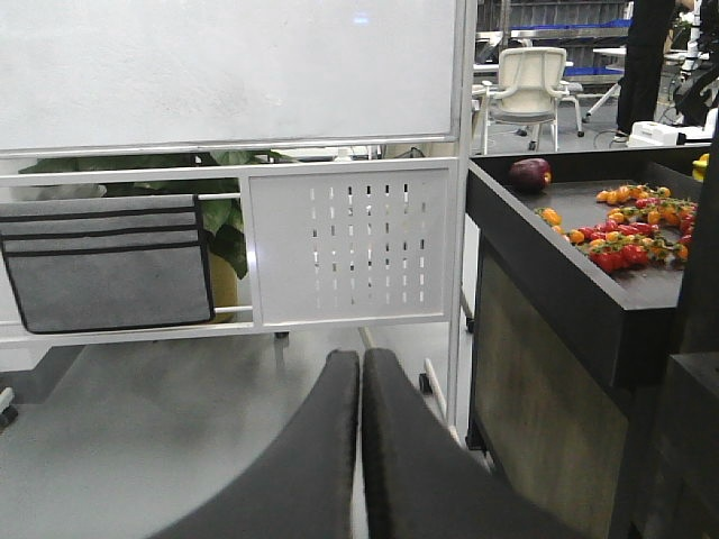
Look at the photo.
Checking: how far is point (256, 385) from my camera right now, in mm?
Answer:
1761 millimetres.
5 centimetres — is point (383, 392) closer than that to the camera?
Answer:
No.
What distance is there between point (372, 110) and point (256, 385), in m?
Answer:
1.016 metres.
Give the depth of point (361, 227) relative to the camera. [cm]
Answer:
120.5 centimetres.
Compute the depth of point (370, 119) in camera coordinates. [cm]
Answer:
112.4 centimetres.
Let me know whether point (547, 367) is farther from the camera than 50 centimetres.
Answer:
Yes.
